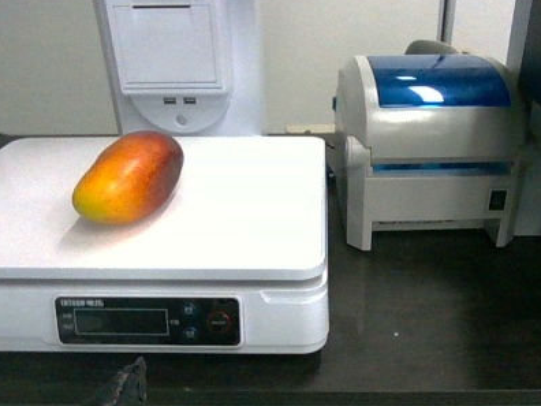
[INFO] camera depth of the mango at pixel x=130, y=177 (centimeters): 40.9
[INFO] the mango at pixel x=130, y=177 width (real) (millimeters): 60
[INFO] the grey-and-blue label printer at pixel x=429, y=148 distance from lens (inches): 20.2
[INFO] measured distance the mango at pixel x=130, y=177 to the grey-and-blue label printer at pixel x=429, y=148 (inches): 10.5
